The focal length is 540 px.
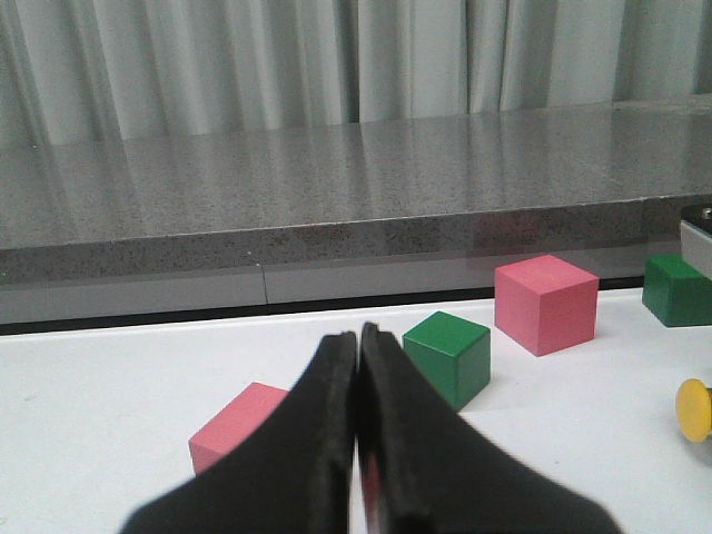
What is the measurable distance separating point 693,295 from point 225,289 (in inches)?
16.80

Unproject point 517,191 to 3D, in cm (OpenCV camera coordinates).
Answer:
(16.6, -5.2, 56.4)

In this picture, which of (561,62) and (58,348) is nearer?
(58,348)

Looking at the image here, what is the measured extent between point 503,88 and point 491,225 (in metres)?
0.661

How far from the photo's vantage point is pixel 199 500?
6.1 centimetres

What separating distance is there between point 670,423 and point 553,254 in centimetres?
19.8

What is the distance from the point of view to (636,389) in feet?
1.335

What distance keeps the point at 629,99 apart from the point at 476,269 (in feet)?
2.687

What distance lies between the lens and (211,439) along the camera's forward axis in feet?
1.002

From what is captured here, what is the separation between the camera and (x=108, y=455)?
15.13 inches

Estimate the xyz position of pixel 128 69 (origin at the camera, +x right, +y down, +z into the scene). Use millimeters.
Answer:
(-440, -333, 1060)

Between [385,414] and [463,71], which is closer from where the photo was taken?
[385,414]

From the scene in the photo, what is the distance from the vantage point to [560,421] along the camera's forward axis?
0.382 m

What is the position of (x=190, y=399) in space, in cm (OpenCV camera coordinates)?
(-13.2, 12.5, 43.6)

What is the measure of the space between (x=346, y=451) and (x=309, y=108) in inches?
43.21

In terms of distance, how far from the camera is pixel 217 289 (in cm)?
55.1

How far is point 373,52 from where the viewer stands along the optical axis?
1059mm

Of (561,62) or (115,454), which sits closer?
(115,454)

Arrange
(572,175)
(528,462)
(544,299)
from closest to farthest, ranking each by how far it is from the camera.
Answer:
(528,462) → (544,299) → (572,175)

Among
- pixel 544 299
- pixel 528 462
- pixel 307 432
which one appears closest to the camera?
pixel 307 432

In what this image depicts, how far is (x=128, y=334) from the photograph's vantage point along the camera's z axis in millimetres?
544

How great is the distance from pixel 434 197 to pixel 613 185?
0.593 ft

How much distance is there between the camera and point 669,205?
1.692ft
